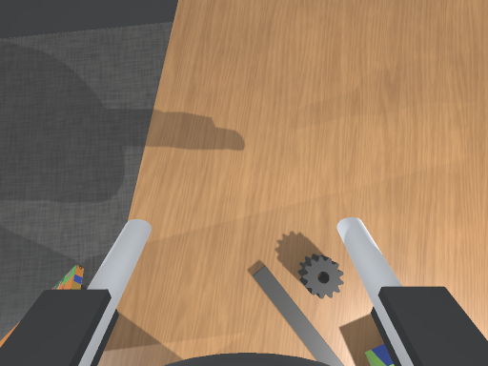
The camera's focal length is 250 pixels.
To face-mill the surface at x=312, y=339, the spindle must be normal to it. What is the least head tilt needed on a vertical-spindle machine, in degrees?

0 degrees

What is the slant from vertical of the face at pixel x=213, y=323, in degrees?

90 degrees

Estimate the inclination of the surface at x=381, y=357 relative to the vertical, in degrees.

0 degrees

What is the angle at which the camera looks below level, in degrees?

80 degrees

